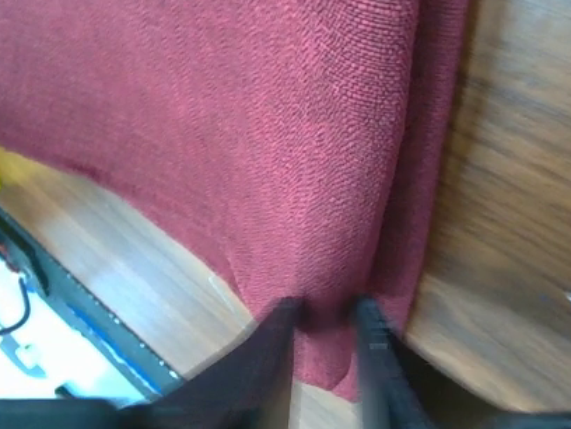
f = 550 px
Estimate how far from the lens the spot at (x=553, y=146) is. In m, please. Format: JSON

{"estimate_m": 0.107}

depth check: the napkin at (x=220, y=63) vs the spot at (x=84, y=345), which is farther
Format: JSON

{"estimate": "spot at (x=84, y=345)"}

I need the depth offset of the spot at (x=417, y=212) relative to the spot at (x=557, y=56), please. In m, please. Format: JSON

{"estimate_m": 0.038}

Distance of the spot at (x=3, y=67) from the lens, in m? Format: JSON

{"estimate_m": 0.250}

